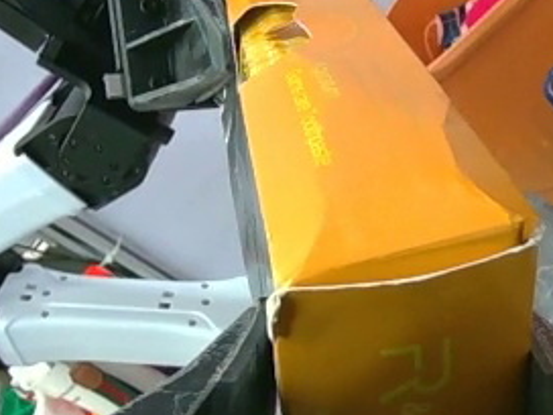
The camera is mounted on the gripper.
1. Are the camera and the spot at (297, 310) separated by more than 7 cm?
Yes
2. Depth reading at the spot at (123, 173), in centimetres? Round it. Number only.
46
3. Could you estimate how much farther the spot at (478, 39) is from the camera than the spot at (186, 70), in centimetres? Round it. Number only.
21
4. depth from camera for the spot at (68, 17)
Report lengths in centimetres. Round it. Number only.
40
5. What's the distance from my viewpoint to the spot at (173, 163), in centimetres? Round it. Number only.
88
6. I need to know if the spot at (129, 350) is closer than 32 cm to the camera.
No
